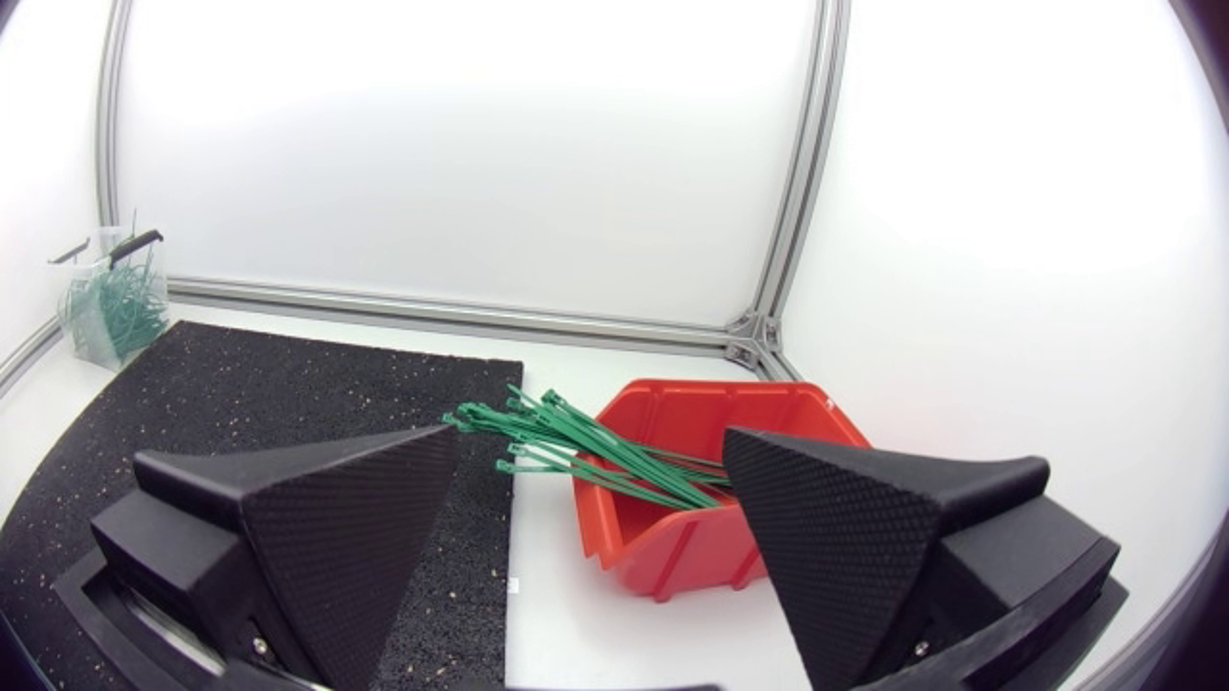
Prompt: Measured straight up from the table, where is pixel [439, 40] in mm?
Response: 418 millimeters

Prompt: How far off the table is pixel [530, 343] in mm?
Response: 0 millimeters

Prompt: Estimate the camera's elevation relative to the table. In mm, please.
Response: 316 millimeters

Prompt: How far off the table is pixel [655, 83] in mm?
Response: 390 millimeters

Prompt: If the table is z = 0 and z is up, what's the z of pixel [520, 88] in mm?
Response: 354 millimeters

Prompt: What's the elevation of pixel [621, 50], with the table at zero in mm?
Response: 429 millimeters

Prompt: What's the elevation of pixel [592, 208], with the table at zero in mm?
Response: 195 millimeters

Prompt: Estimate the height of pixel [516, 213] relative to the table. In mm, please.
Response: 175 millimeters

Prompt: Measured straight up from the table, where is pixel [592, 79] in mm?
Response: 381 millimeters

